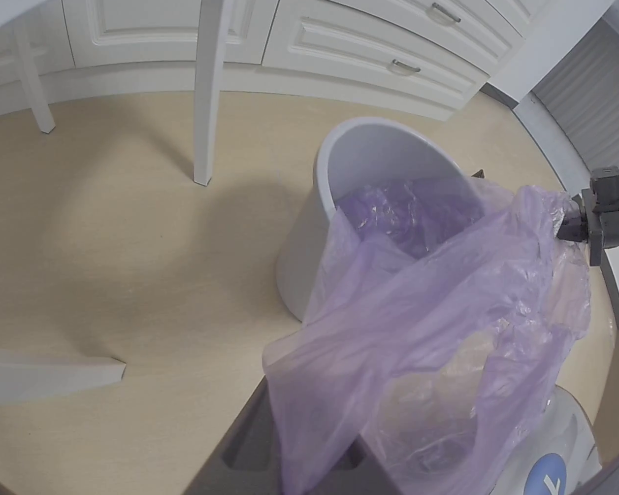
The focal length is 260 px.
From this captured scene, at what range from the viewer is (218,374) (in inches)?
12.32

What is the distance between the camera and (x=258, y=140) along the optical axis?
0.509 meters

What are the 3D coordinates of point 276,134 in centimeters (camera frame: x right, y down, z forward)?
(-7.0, -25.3, 53.6)

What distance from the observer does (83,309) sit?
27.2cm

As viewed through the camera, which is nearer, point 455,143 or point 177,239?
point 177,239

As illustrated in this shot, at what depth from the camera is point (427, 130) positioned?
82.5 cm

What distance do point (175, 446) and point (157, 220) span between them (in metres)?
0.330

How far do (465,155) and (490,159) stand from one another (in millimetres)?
249

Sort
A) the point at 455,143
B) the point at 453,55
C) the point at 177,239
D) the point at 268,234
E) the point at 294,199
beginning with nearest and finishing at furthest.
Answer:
the point at 177,239
the point at 268,234
the point at 294,199
the point at 453,55
the point at 455,143

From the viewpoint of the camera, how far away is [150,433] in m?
0.247

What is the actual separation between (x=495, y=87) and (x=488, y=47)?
145.2 cm

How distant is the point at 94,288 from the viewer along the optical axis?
0.288 metres

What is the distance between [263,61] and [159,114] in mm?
261

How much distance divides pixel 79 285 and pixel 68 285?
18mm

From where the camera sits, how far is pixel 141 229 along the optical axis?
0.348 m

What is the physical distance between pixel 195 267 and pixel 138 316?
0.359 ft

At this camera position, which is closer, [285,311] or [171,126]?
[285,311]

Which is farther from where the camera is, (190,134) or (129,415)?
(190,134)

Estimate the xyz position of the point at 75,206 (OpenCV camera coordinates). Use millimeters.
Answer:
(-382, -66, 315)

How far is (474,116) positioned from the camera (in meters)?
1.161

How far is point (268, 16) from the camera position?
39.2 cm

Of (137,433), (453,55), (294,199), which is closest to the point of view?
(137,433)

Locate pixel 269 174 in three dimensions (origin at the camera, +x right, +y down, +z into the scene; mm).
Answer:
(-78, -143, 481)
